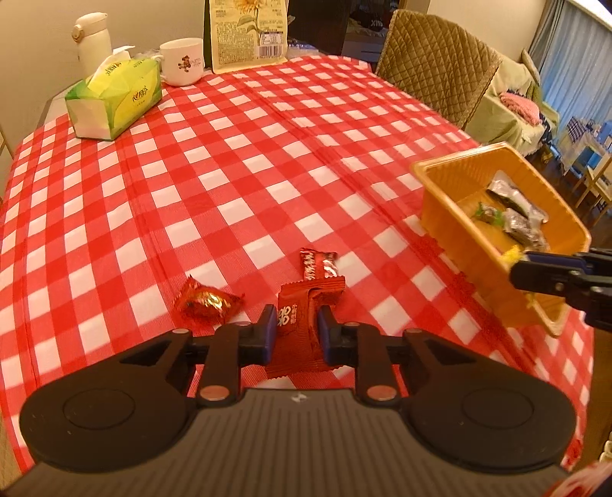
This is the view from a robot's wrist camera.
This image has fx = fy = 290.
Input: Point (385, 160) is how far from the camera? Give it in cm. A rough figure will do.
Output: 36
Input: Point (261, 94) is how far from the camera? Give it in cm. A rough figure will do.
Output: 44
Input: Point (79, 203) is how far from the camera? Give it in cm. A rough figure will do.
Output: 26
Input: Point (475, 30) is how far from the camera? Give it in cm. A rough figure will do.
Output: 165
Input: Point (205, 253) is how far from the camera? Give it in cm. A rough figure will do.
Output: 24
